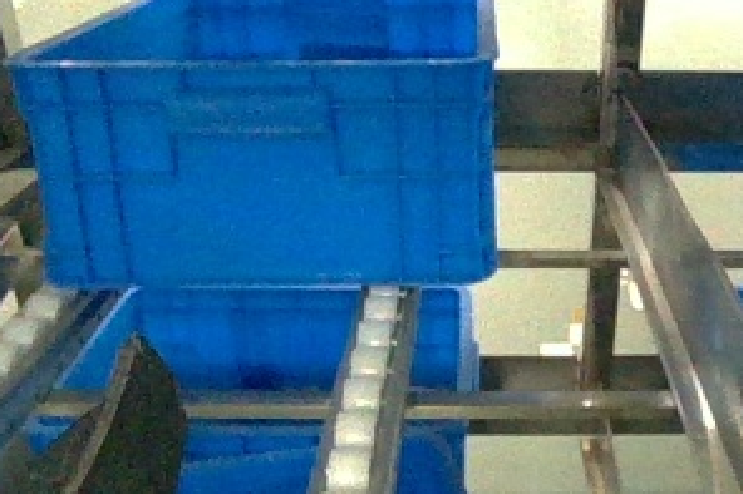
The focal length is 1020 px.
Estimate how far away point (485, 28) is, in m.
0.905
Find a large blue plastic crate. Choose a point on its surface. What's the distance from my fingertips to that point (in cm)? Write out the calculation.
Where the fingertips would meet: pixel (611, 400), depth ≈ 10.0 cm
Large blue plastic crate: pixel (239, 134), depth ≈ 66.3 cm
Forward = object depth - fingertip depth = 66.3 - 10.0 = 56.3 cm
Right of the fingertips ≈ -19.4 cm
Down from the fingertips ≈ -4.7 cm
Straight-line distance = √(forward² + right² + down²) = √(56.3² + (-19.4)² + (-4.7)²) = 59.7 cm
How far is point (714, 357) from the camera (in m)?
0.628
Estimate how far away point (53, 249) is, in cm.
69.0
